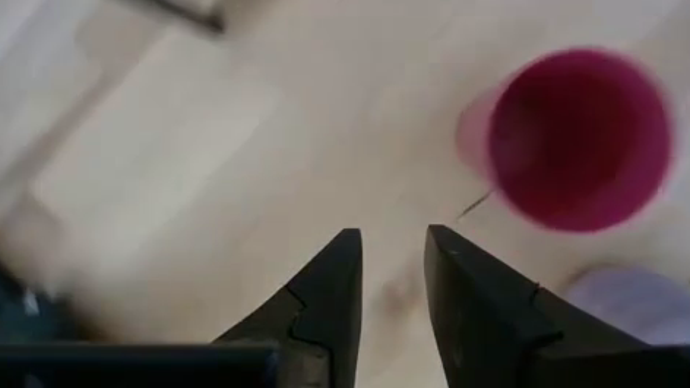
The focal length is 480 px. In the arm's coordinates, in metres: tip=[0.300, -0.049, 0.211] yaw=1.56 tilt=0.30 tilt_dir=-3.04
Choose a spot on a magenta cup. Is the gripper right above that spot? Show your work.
Magenta cup: at (603, 112)
Spot straight below the gripper: (366, 179)
Gap right in the image ≈ 0.111 m
Gap up in the image ≈ 0.039 m
Image right, in the arm's axes = (cos(yaw), sin(yaw)) = (cos(1.56), sin(1.56)) = (0.011, 1.000)
Image up, in the arm's axes = (-sin(yaw), cos(yaw)) = (-1.000, 0.011)
Move = gap right × image right + gap up × image up = 0.111 × (0.011, 1.000) + 0.039 × (-1.000, 0.011) = (-0.038, 0.111) m
Goal = tip + move = (0.300, -0.049) + (-0.038, 0.111) = (0.262, 0.062) m
Distance to move = √((-0.038)² + 0.111²) = 0.117 m
Lined up (within 0.02 m)? 0.117 ≥ 0.02, so no
